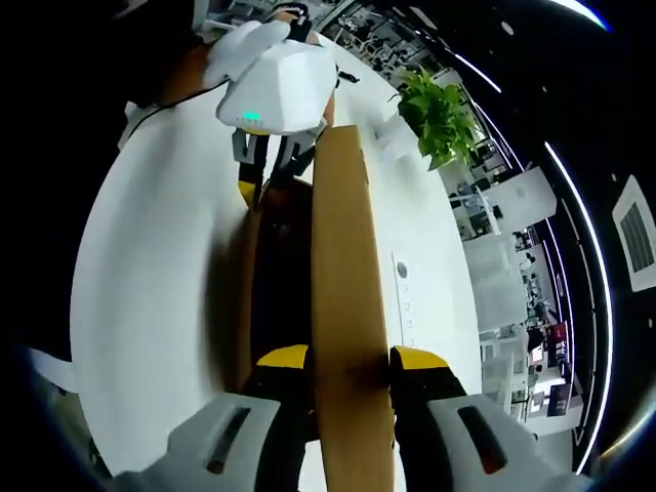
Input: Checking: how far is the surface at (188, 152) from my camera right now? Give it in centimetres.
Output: Roughly 24.3 cm.
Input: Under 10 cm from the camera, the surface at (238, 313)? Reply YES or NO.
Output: NO
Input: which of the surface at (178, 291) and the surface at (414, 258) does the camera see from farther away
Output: I'd go with the surface at (414, 258).
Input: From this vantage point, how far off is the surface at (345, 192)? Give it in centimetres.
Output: Maybe 14.9 cm.
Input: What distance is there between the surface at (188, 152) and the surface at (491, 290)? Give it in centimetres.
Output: My estimate is 118.3 cm.
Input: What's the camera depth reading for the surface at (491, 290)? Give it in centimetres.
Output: The surface at (491, 290) sits about 85.4 cm away.
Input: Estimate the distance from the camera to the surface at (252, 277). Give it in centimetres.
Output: 19.8 cm.
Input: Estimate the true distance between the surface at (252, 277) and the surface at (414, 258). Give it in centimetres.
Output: About 44.7 cm apart.
